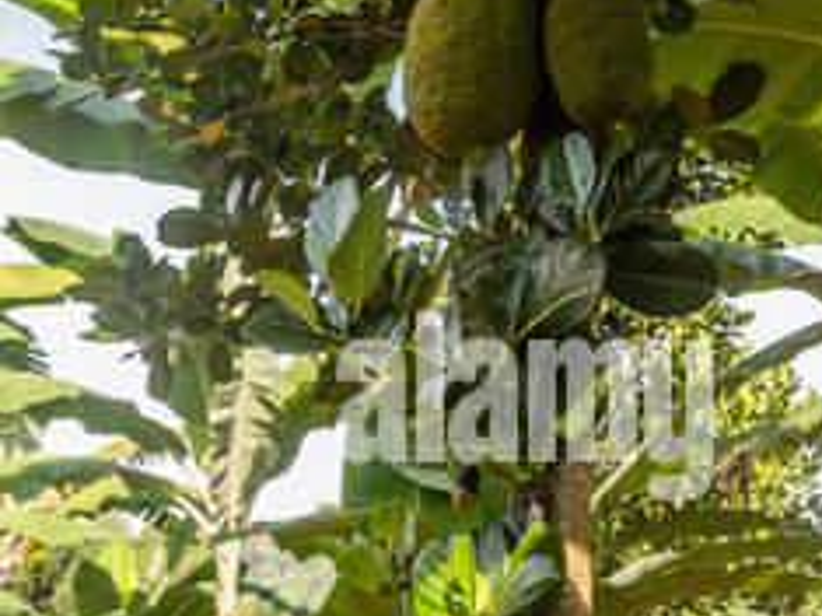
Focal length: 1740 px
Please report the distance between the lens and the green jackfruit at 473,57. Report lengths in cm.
297.2 centimetres

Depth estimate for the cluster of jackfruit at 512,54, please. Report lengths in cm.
299.4 centimetres

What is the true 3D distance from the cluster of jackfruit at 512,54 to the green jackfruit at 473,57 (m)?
0.070 metres

